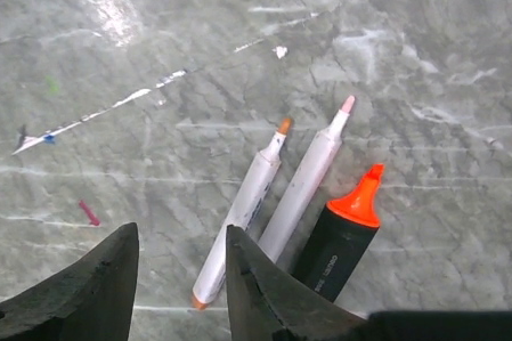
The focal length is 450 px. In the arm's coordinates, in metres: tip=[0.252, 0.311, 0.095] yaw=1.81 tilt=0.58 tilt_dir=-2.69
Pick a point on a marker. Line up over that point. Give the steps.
Marker: pixel (267, 162)
Where the gripper would land: (209, 166)
Offset right in the picture ≈ 0.028 m
Offset up in the picture ≈ 0.005 m
Picture right, in the arm's axes = (cos(yaw), sin(yaw)) = (cos(1.81), sin(1.81)) = (-0.237, 0.972)
Picture up, in the arm's axes = (-sin(yaw), cos(yaw)) = (-0.972, -0.237)
Move = offset right × picture right + offset up × picture up = 0.028 × (-0.237, 0.972) + 0.005 × (-0.972, -0.237) = (-0.011, 0.026) m
Goal = tip + move = (0.252, 0.311) + (-0.011, 0.026) = (0.241, 0.337) m
Length of the move = √((-0.011)² + 0.026²) = 0.028 m
Lined up before the move (within 0.02 m)? 0.028 ≥ 0.02, so no
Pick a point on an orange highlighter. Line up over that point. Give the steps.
Orange highlighter: pixel (348, 225)
Where the gripper would land: (209, 166)
Offset right in the picture ≈ 0.068 m
Offset up in the picture ≈ -0.022 m
Picture right, in the arm's axes = (cos(yaw), sin(yaw)) = (cos(1.81), sin(1.81)) = (-0.237, 0.972)
Picture up, in the arm's axes = (-sin(yaw), cos(yaw)) = (-0.972, -0.237)
Move = offset right × picture right + offset up × picture up = 0.068 × (-0.237, 0.972) + (-0.022) × (-0.972, -0.237) = (0.005, 0.071) m
Goal = tip + move = (0.252, 0.311) + (0.005, 0.071) = (0.257, 0.382) m
Length of the move = √(0.005² + 0.071²) = 0.071 m
Lined up before the move (within 0.02 m)? 0.071 ≥ 0.02, so no
